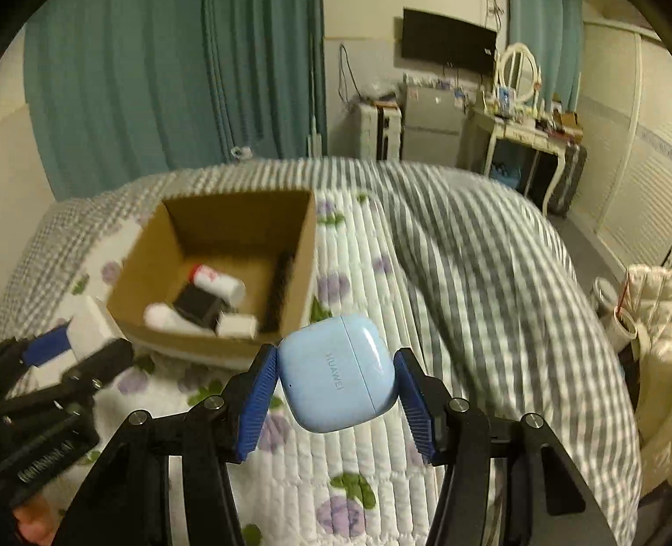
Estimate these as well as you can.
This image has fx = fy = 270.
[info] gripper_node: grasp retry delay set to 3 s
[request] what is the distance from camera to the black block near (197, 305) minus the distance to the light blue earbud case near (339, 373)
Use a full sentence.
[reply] The distance from the camera to the black block near (197, 305) exceeds that to the light blue earbud case near (339, 373) by 19.7 centimetres.
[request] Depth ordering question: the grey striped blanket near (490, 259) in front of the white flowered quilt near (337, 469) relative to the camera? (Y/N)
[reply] N
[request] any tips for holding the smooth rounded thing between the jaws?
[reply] grip its sides gently, don't squeeze hard
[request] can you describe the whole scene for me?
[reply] it's a bedroom seen over a bed with a flowered quilt and a checked cover, with an open cardboard box of small items on top. black gripper jaws hold a light blue case in front. behind the bed there are teal curtains, a wall-mounted tv, a small fridge and a white dressing table with a mirror.
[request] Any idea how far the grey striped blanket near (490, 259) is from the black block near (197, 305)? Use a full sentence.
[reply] From the grey striped blanket near (490, 259) to the black block near (197, 305) it is 35.1 centimetres.
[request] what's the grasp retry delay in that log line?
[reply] the grasp retry delay is set to 3 s.
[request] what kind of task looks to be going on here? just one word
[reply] sorting
